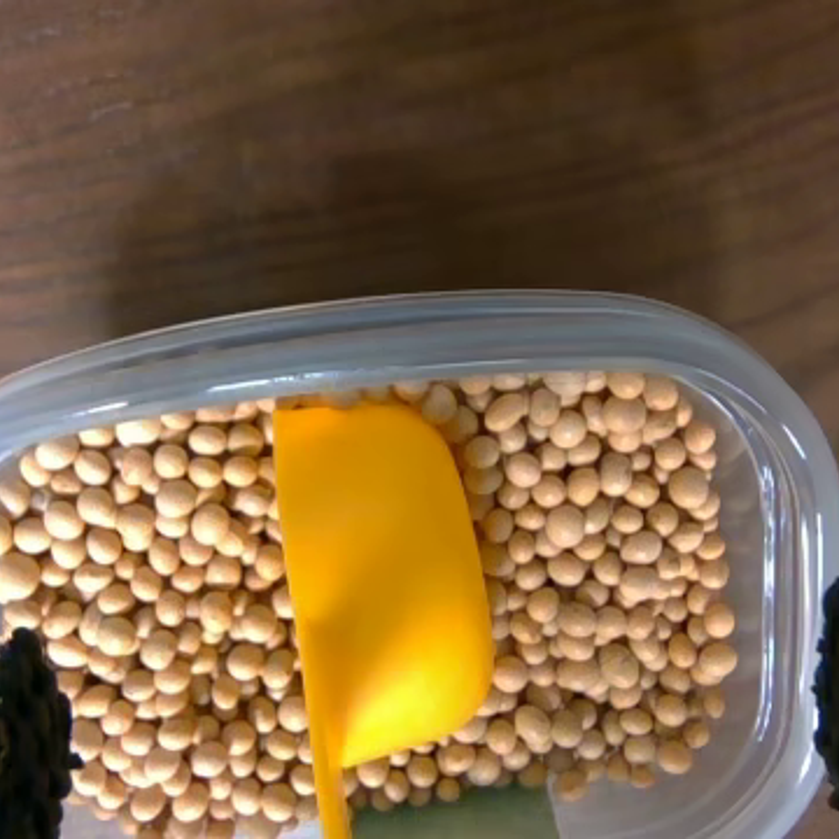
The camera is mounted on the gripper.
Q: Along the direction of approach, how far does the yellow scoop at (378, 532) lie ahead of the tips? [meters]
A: Ignoring sideways offset, the yellow scoop at (378, 532) is ahead of the fingertips along the gripper's axis by 0.035 meters.
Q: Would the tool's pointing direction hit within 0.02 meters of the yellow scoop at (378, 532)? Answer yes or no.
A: yes
